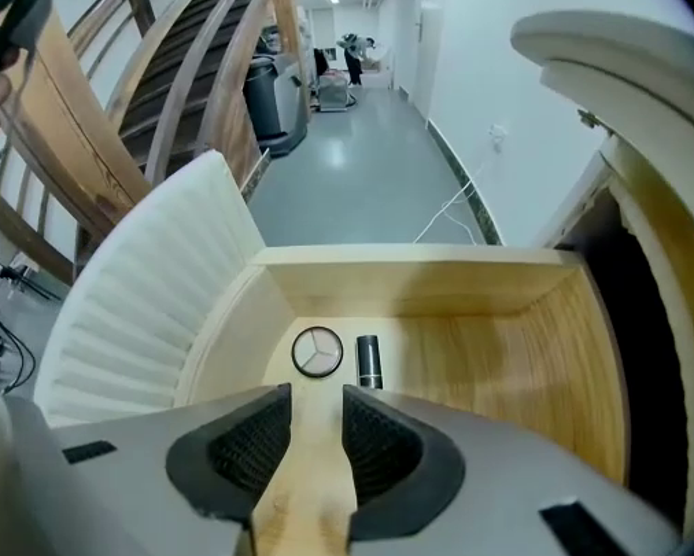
depth at the drawer at (429, 276) = 149 millimetres
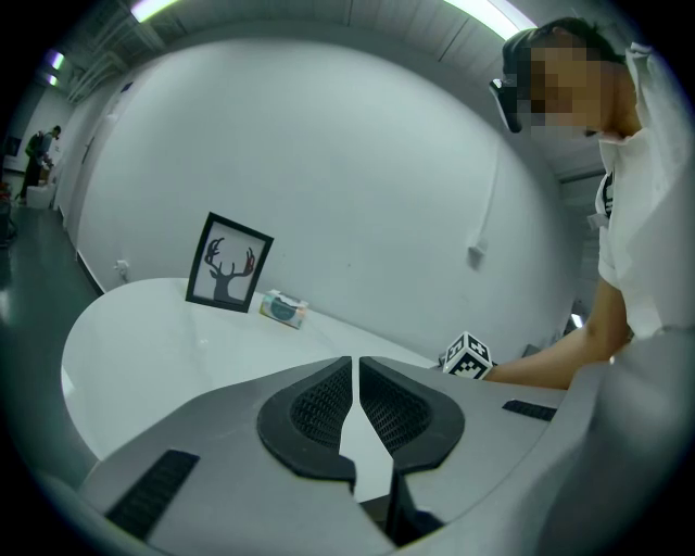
depth at the small box at (285, 308) = 411 millimetres
